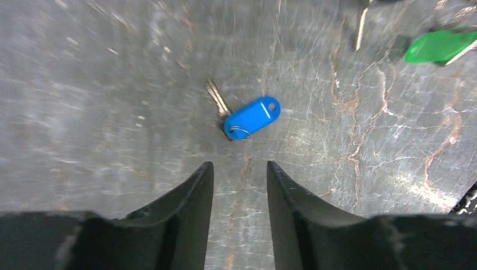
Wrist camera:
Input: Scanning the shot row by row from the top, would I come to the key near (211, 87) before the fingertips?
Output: Yes.
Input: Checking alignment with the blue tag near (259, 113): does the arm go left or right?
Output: My answer: right.
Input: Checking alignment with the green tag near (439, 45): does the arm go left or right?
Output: My answer: right.
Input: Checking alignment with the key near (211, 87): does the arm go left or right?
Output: My answer: left.
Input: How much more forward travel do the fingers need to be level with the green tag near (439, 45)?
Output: The green tag near (439, 45) is 7.2 centimetres ahead.
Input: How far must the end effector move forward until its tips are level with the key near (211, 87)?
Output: 7.4 centimetres in the pointing direction.
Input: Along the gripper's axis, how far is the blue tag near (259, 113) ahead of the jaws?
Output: Roughly 5.8 centimetres ahead of the tips.
